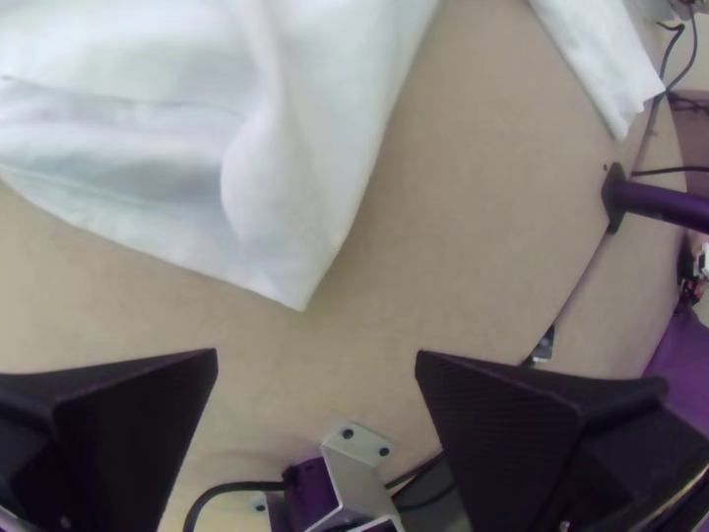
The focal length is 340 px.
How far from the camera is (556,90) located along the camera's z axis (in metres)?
0.20

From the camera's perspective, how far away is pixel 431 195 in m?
0.18

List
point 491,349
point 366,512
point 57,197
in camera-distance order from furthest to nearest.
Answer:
1. point 491,349
2. point 366,512
3. point 57,197

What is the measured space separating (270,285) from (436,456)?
20.5 centimetres

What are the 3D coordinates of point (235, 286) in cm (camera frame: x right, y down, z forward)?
(-5.9, 1.0, 16.1)

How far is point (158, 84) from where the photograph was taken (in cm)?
12.0

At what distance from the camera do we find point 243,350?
17.1 centimetres

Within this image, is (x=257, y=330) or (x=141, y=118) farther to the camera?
(x=257, y=330)

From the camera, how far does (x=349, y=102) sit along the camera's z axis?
0.508 ft

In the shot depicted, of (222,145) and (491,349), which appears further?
(491,349)

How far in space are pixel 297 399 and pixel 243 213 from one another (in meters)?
0.11

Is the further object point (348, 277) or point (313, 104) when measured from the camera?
point (348, 277)

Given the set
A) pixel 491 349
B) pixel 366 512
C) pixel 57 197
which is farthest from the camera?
pixel 491 349

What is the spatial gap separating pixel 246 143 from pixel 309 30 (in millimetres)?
67

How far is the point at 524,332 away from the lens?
240 mm

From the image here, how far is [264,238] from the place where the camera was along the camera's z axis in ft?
0.52

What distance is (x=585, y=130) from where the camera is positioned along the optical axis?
0.21m

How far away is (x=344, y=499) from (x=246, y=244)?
0.503 ft

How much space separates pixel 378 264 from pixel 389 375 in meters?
0.07

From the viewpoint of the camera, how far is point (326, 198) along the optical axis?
0.16 meters

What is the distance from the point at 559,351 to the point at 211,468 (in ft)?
1.01

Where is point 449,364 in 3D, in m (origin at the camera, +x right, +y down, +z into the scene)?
(0.028, 0.028, 0.092)

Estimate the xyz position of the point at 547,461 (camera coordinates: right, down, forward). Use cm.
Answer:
(3.9, 3.7, 5.0)
